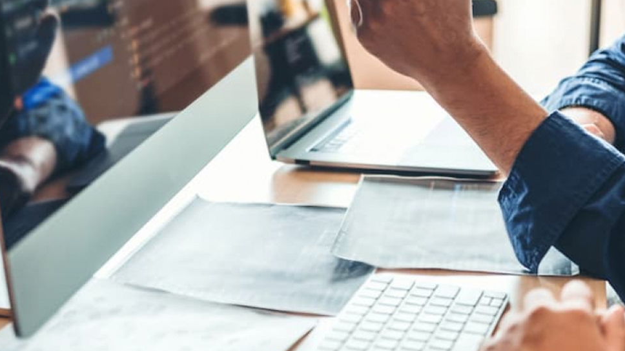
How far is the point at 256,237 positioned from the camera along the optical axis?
0.99 metres

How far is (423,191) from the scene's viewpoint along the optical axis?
110cm

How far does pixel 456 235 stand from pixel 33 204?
1.59 ft

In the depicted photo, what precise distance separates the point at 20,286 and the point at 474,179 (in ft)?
2.20

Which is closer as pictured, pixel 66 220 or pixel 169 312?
pixel 66 220

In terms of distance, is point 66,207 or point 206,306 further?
point 206,306

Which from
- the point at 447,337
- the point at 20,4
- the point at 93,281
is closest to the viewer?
the point at 20,4

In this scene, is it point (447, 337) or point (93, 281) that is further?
point (93, 281)

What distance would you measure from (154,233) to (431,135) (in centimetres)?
45

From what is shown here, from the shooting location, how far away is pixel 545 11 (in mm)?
3379

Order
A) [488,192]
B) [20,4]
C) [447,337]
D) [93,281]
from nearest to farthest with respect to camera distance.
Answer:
[20,4] → [447,337] → [93,281] → [488,192]

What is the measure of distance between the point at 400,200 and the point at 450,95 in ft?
0.57

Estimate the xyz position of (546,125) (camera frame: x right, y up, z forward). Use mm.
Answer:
(229, 49, 906)

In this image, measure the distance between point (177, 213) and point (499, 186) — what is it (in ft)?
1.26

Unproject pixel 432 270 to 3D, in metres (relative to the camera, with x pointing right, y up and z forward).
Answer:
(0.12, -0.09, 0.91)

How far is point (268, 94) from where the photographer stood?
1.21 metres

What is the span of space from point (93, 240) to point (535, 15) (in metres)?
2.94

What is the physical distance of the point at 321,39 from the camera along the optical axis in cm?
138

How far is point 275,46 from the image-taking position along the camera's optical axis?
49.0 inches

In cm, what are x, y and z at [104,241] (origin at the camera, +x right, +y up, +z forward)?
(-17, -5, 74)

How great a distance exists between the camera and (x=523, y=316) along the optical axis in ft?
2.31

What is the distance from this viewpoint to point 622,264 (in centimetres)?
91

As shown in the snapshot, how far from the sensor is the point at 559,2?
131 inches
